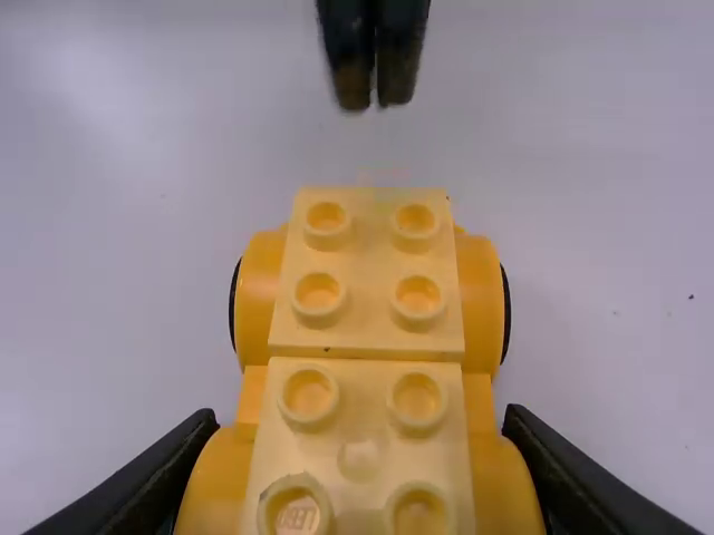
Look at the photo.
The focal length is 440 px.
breadth of the pale yellow block at (368, 287) (millimeters): 31
the pale yellow block at (368, 287) depth value (millimeters): 76
